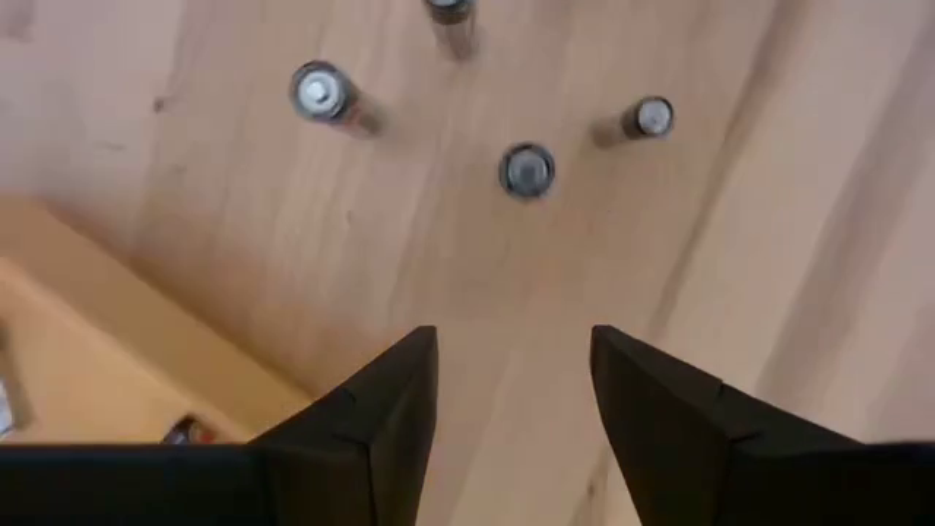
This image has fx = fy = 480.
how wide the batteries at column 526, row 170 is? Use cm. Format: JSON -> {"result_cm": 1.4}
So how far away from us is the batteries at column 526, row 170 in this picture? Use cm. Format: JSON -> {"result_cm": 12.0}
